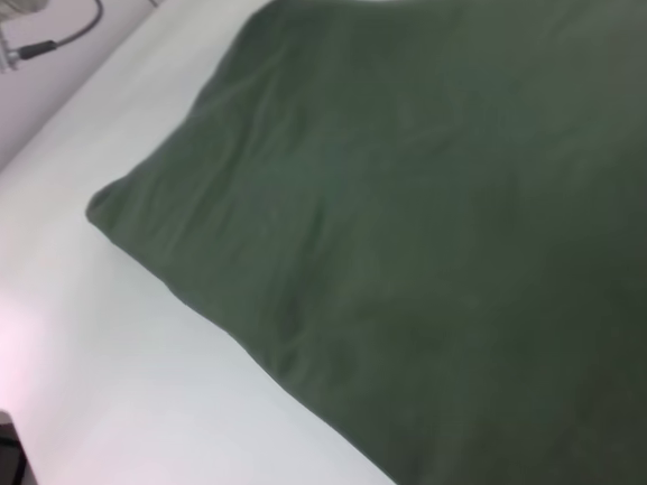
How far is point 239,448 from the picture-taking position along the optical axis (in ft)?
0.975

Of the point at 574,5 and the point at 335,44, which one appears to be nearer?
the point at 574,5

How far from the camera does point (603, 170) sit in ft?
0.786

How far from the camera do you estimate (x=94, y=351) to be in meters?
0.423

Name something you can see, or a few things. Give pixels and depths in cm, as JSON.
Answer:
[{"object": "shirt", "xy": [454, 223], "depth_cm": 26.8}]

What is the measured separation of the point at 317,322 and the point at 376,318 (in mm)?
32

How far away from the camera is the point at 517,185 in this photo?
0.855 ft

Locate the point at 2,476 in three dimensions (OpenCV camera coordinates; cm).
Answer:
(-34.5, 25.3, 74.4)

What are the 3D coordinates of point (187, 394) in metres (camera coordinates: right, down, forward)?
(-0.068, 0.076, 0.342)

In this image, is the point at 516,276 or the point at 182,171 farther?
the point at 182,171

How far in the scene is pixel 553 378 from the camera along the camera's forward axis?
0.670ft

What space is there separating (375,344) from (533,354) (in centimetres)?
6.4

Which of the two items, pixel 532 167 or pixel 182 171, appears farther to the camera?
pixel 182 171

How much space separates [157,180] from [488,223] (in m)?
0.278

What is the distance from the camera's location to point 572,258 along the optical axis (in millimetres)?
225

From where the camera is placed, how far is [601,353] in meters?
0.200

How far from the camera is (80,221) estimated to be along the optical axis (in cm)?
55.8

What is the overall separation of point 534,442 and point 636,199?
0.088 m
